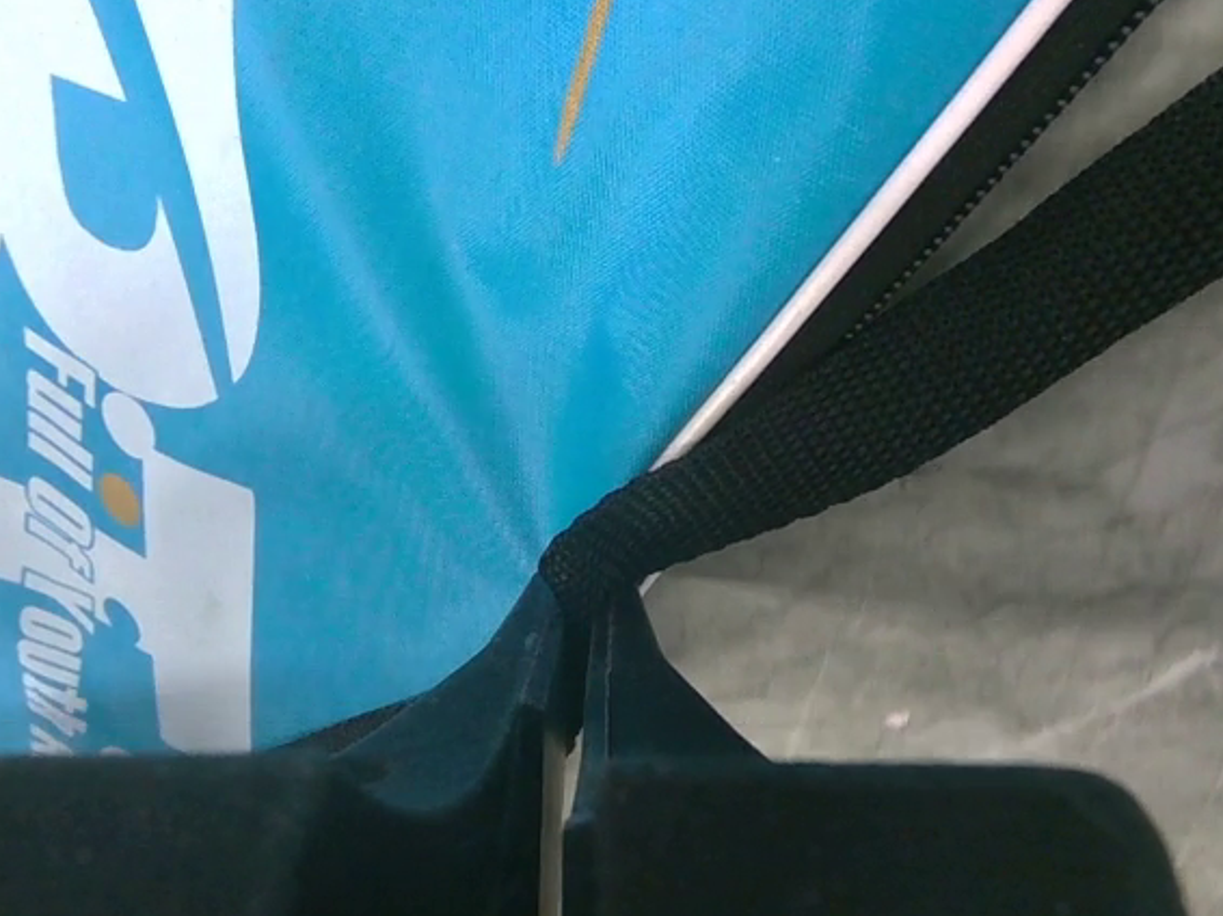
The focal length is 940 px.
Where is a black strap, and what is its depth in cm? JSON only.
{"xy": [986, 320], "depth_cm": 11.7}
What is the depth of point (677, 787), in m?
0.033
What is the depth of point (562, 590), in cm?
13.4
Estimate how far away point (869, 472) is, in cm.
12.8
